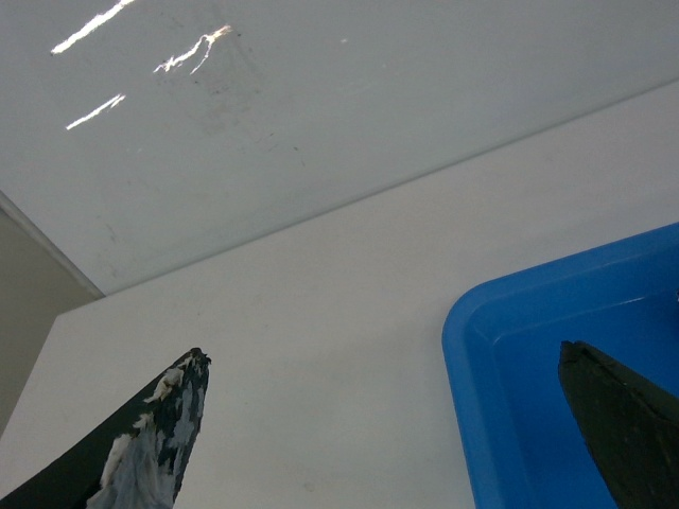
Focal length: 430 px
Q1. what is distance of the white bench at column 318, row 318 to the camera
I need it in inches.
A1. It's about 13.6 inches away.

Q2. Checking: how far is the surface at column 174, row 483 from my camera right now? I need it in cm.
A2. The surface at column 174, row 483 sits about 8.3 centimetres away.

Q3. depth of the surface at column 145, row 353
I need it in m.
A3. Depth: 0.426 metres.

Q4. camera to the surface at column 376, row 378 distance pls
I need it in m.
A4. Looks like 0.289 metres.

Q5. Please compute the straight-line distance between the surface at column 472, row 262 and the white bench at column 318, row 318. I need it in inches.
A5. Somewhere around 5.0 inches.

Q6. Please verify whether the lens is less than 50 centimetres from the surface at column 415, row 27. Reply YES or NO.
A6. YES

